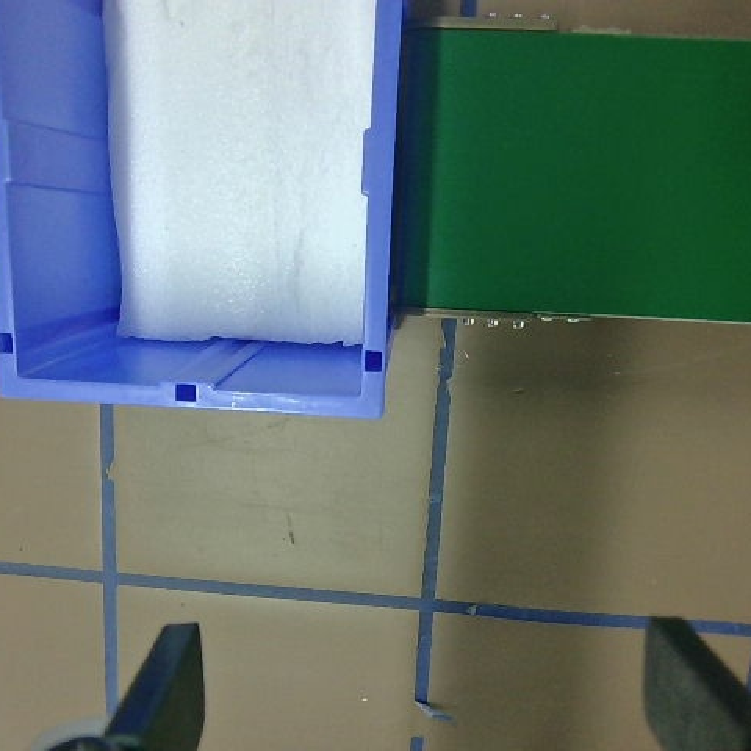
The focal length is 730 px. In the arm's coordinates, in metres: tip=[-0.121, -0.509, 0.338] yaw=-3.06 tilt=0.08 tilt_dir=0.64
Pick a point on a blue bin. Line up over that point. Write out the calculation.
Blue bin: pixel (52, 233)
Spot straight below the gripper: (418, 382)
Gap right in the picture ≈ -0.200 m
Gap up in the picture ≈ 0.102 m
Picture right, in the arm's axes = (cos(yaw), sin(yaw)) = (cos(-3.06), sin(-3.06)) = (-0.997, -0.082)
Picture up, in the arm's axes = (-sin(yaw), cos(yaw)) = (0.082, -0.997)
Move = gap right * picture right + gap up * picture up = -0.200 * (-0.997, -0.082) + 0.102 * (0.082, -0.997) = (0.208, -0.085) m
New position = tip + move = (-0.121, -0.509) + (0.208, -0.085) = (0.087, -0.594) m
Distance to move = sqrt(0.208^2 + (-0.085)^2) = 0.225 m
Already lined up (within 0.02 m)? 0.225 >= 0.02, so no
